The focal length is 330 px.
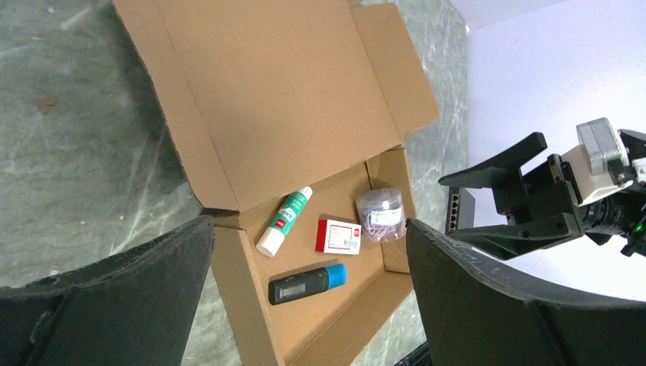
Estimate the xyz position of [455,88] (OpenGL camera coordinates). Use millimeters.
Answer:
(302, 218, -744)

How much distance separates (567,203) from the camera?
1.062 feet

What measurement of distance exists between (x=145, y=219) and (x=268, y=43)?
17.9 centimetres

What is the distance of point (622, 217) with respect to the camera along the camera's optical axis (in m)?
0.364

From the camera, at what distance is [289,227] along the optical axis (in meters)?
0.325

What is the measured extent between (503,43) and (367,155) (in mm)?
687

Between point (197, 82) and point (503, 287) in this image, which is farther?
point (197, 82)

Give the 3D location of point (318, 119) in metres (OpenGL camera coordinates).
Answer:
(-0.004, 0.063, -0.314)

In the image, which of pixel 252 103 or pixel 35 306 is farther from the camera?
pixel 252 103

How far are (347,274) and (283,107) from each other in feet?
0.767

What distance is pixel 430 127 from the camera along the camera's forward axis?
2.073 feet

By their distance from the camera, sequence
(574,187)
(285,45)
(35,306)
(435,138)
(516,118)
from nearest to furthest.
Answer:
(35,306) < (285,45) < (574,187) < (435,138) < (516,118)

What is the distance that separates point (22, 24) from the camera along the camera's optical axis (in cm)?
19.2

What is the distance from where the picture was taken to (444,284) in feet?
0.333

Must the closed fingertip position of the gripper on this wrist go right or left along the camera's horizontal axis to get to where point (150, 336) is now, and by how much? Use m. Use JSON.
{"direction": "left", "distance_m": 0.044}

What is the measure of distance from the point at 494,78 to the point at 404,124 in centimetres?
56.4

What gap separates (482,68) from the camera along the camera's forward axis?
2.763ft

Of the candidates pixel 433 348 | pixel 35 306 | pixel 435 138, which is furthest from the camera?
pixel 435 138

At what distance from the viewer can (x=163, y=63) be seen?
200mm

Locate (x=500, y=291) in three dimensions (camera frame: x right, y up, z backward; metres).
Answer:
(0.039, -0.023, -0.071)

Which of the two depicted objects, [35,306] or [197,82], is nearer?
[35,306]

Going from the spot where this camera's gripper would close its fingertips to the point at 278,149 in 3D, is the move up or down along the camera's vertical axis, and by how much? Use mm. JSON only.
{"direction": "up", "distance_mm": 47}

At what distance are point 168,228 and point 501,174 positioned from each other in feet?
1.224

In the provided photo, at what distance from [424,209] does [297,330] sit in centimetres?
34.9

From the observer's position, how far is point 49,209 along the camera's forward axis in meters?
0.200

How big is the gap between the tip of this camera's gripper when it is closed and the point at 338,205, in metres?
0.263

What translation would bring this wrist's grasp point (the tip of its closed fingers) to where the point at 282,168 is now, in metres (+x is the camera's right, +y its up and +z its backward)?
(-0.027, 0.031, -0.121)
